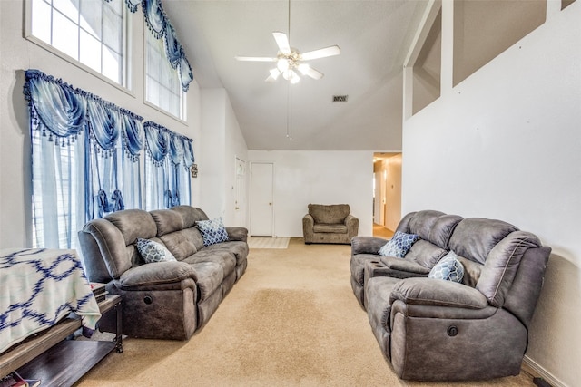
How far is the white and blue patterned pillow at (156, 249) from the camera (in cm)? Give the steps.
Endpoints: (137, 239), (176, 260)
Actual size: about 42.5 cm
Apparent size = sqrt((176 - 137)^2 + (260 - 239)^2) = 44 px
Focal length: about 270 px
Distance = focal length * actual size / apparent size = 270 * 42.5 / 44 = 260.8 cm
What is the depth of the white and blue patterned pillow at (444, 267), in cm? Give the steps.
Endpoints: (427, 275), (464, 275)
Actual size: about 27.2 cm
Apparent size = 464 - 427 = 37 px
Distance = focal length * actual size / apparent size = 270 * 27.2 / 37 = 198.5 cm
